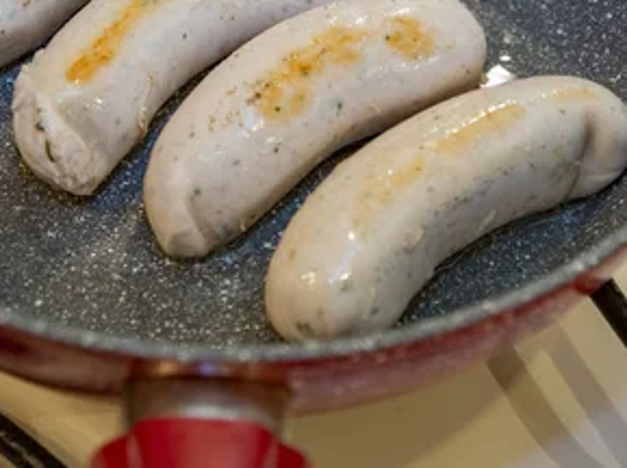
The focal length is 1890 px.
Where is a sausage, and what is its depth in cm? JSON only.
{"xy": [439, 198], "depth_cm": 50.9}
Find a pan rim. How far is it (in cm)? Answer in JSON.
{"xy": [248, 352], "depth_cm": 43.4}
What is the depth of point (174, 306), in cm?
52.7
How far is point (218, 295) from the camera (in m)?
0.53
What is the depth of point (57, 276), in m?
0.53
